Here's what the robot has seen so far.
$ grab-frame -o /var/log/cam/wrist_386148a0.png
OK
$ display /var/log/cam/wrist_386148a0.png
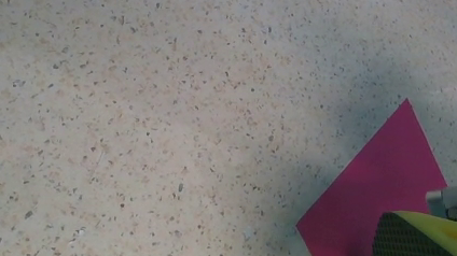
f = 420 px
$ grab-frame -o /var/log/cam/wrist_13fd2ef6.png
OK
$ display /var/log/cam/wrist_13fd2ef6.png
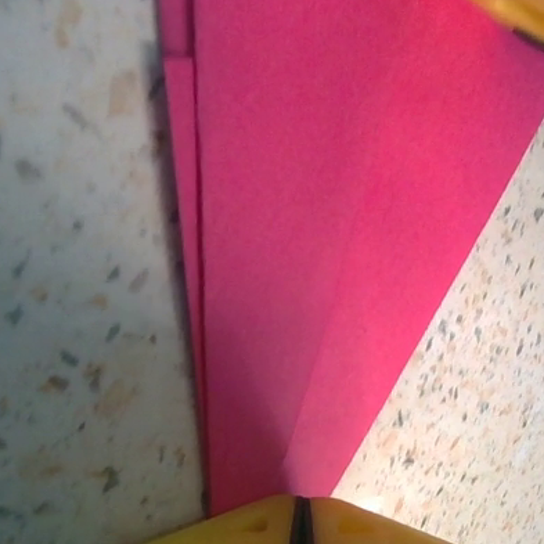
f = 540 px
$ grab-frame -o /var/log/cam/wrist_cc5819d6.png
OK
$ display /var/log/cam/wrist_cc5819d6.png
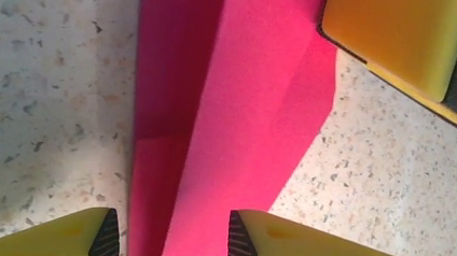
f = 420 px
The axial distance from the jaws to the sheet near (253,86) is thirty-four millimetres.
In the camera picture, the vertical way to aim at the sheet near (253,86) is up.
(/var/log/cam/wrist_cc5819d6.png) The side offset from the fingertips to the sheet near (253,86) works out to twenty-one millimetres right.
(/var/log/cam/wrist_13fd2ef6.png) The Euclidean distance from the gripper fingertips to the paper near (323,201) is fifty-four millimetres.
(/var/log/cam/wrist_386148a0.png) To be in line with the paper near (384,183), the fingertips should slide one hundred eighty-seven millimetres right.
